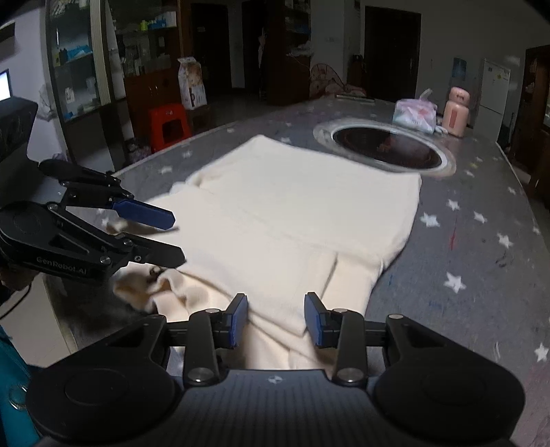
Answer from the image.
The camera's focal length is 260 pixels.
The spot at [406, 78] is at a depth of 347 cm.
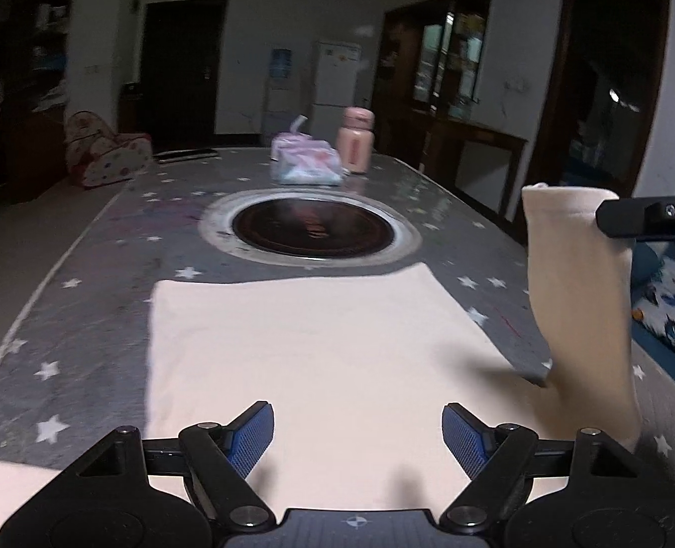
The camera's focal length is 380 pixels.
The spot at [470, 196] is at a depth of 295 cm.
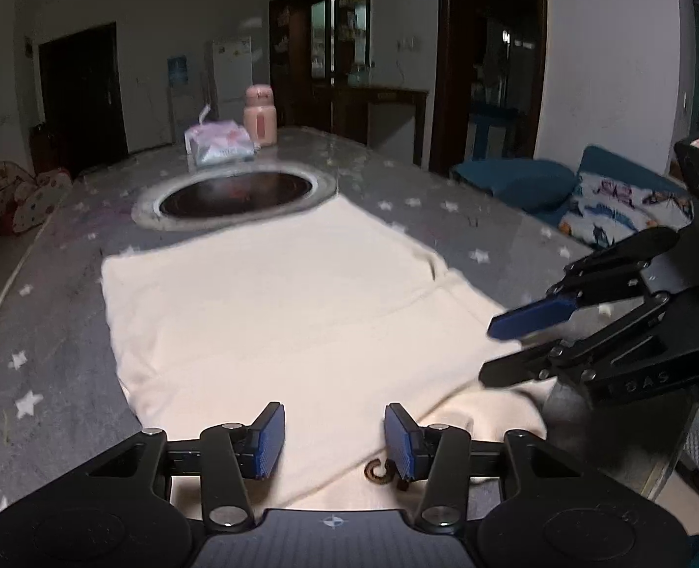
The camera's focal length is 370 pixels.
The spot at [105, 196] is at a depth of 57 cm.
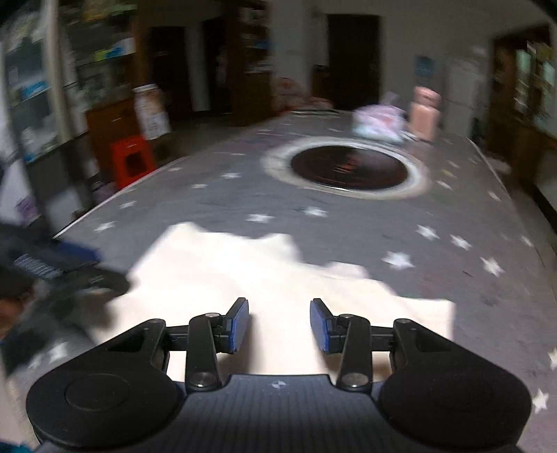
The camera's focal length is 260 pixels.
The spot at [93, 221] is at a depth of 34 cm.
